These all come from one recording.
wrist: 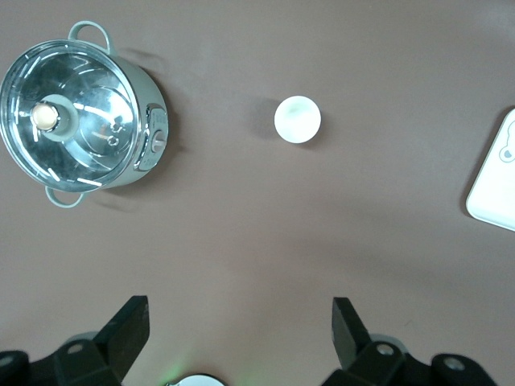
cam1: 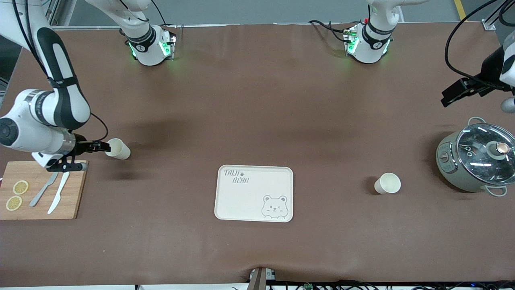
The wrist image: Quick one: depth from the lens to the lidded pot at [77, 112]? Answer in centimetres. approx. 47.6 centimetres
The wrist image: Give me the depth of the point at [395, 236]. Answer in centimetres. approx. 62.5 centimetres
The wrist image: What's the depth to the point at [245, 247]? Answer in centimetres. approx. 65.6 centimetres
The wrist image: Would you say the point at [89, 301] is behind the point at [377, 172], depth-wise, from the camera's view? yes
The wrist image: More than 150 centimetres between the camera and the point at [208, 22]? no
